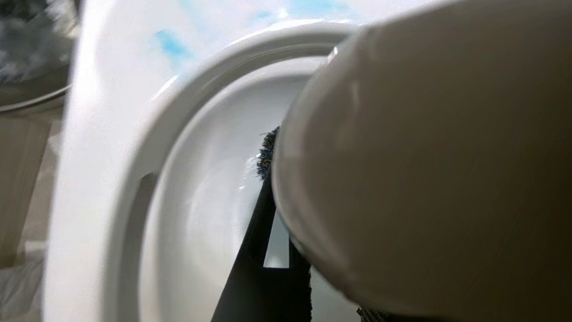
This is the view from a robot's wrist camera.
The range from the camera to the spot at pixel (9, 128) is 619 mm.
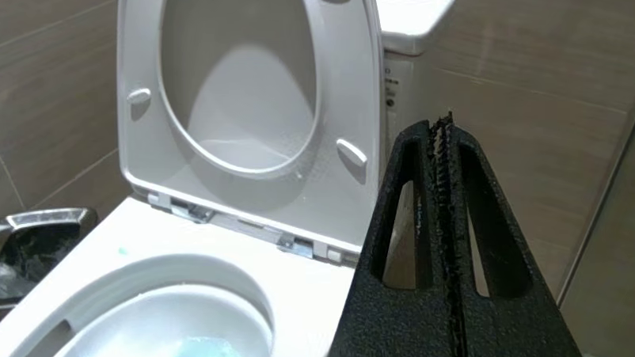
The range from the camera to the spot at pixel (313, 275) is 692 mm.
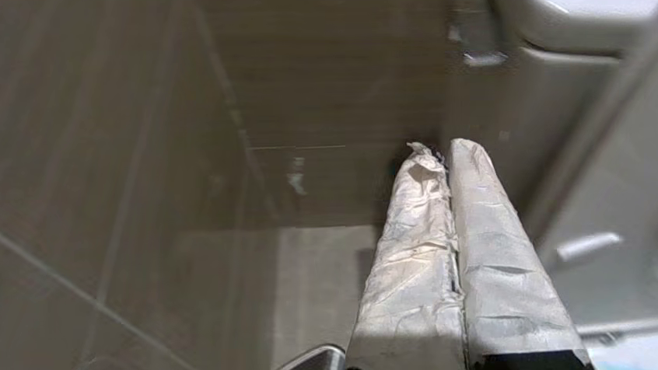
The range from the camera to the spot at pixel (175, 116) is 526 mm.
